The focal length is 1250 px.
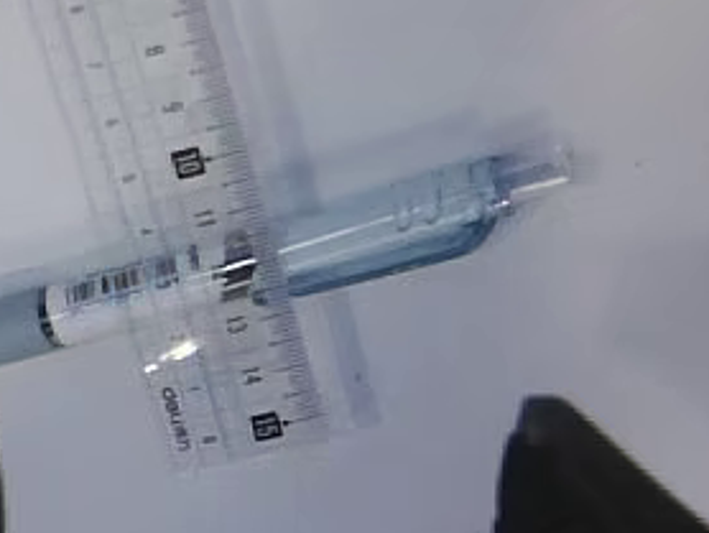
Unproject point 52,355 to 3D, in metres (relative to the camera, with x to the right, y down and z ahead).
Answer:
(-0.057, 0.017, 0.233)

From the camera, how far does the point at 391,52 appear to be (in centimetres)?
21.5

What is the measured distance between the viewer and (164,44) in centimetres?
21.2

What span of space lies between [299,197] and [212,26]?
0.112 ft

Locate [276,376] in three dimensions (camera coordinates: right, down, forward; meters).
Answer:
(-0.014, 0.019, 0.223)

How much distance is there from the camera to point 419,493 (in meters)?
0.241

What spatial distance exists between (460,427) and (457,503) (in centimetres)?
1.5

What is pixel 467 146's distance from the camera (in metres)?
0.220

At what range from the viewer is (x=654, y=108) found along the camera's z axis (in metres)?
0.217

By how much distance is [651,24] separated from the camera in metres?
0.213

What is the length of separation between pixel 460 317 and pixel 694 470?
5.1cm

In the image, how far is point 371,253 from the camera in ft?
0.716

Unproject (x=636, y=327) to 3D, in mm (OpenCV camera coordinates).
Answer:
(50, 11, 230)

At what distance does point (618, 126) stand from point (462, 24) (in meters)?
0.032

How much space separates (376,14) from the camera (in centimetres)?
21.3

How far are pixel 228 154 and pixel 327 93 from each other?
0.81 inches

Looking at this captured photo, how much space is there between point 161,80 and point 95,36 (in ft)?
0.045

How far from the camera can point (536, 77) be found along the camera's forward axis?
21.6 cm
